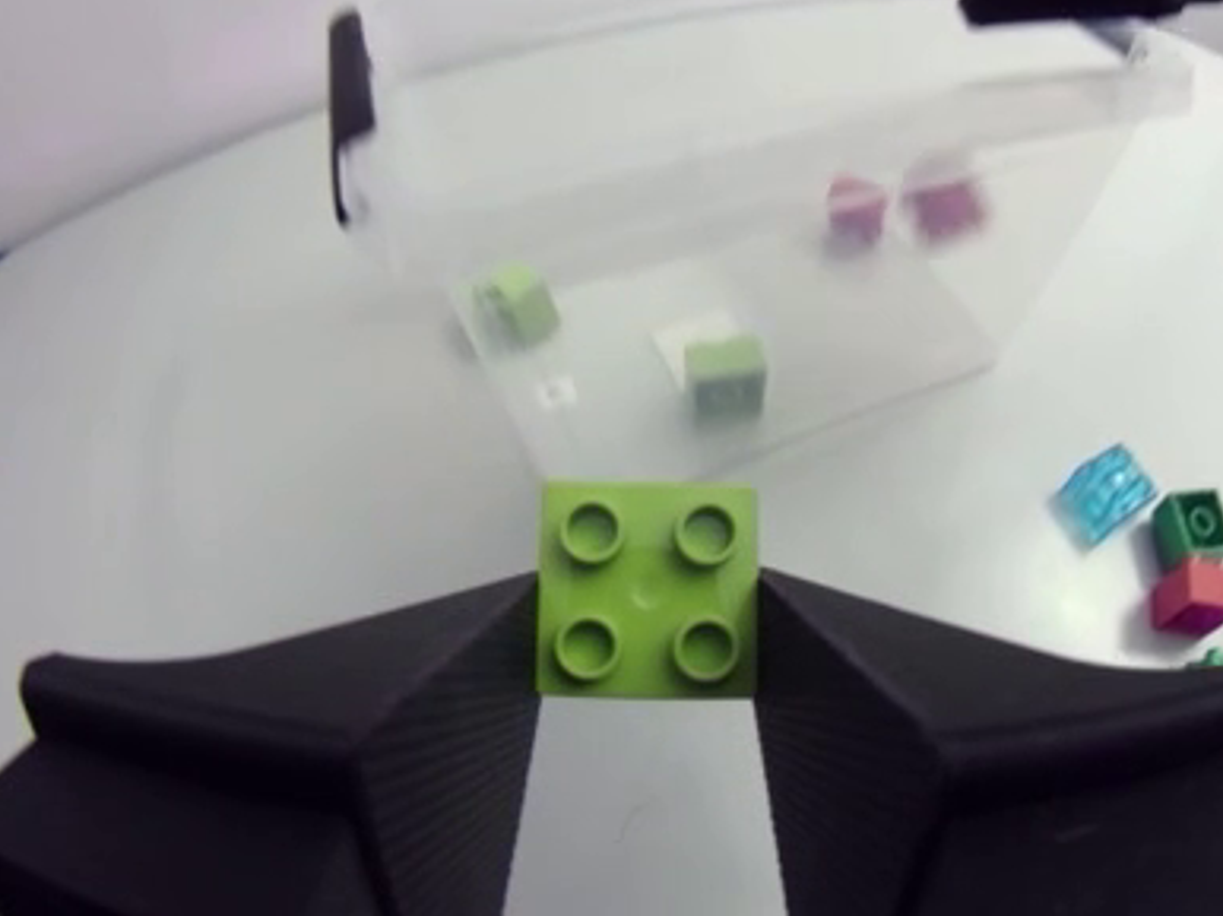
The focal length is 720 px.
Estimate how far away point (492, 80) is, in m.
0.279
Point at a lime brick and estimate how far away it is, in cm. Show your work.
Location: (647, 578)
Edge pixels: (646, 483), (646, 698)
Apparent size = 698 - 483 = 215 px
Real size: about 3.2 cm
Depth = focal length * real size / apparent size = 720 * 3.2 / 215 = 10.7 cm
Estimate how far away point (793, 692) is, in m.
0.079
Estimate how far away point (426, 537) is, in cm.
28.6
